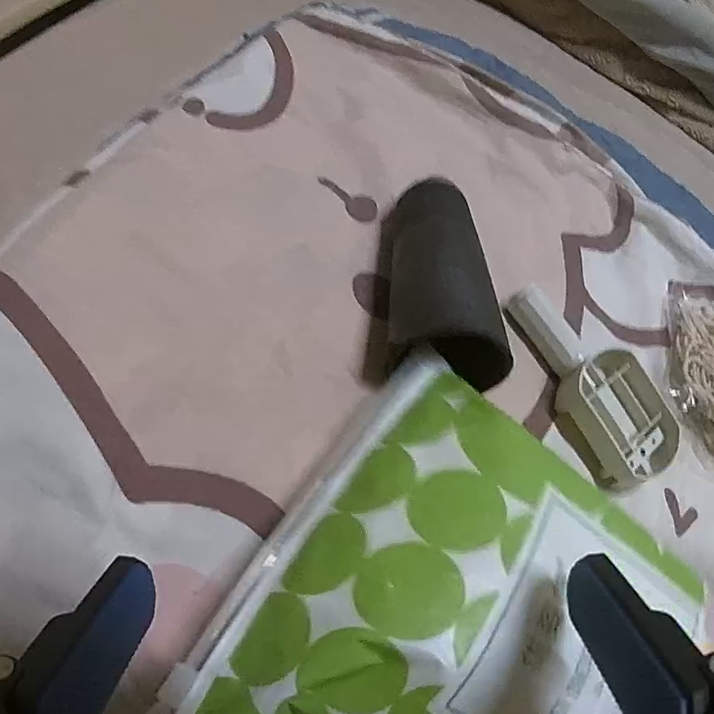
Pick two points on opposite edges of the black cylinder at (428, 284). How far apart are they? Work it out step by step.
Real size ≈ 3.9 cm
Edges: (390, 284), (493, 284)
Size in pixels = 493 - 390 = 103 px
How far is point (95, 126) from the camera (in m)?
0.20
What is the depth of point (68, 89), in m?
0.21
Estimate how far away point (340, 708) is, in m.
0.10
